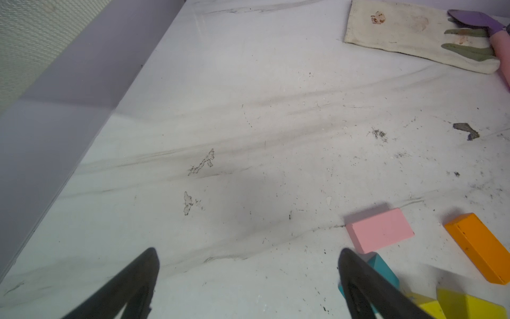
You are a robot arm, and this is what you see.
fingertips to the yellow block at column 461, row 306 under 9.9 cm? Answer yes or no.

no

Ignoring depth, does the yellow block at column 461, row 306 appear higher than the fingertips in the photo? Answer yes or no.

No.

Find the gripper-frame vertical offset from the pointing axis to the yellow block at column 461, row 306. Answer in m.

It's 0.094 m down.

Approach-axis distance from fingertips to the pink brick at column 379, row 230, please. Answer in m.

0.077 m ahead.

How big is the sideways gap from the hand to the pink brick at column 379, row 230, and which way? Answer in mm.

142 mm to the right.

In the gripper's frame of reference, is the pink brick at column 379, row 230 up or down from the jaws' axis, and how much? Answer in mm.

Shift 66 mm down.

